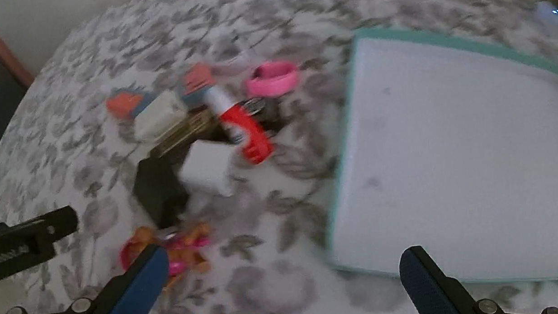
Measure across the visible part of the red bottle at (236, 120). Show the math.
Real span ≈ 7.5 cm
Opposite edges: (212, 86), (265, 159)
Apparent span = √((265 - 212)² + (159 - 86)²) = 90 px
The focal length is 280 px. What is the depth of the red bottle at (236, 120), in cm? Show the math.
Distance from the camera = focal length × real span / apparent span = 280 × 7.5 / 90 = 23.3 cm
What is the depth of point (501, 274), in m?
0.15
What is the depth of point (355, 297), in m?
0.17
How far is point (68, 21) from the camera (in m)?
0.66
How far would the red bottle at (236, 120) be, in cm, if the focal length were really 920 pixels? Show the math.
Distance from the camera = focal length × real span / apparent span = 920 × 7.5 / 90 = 76.7 cm
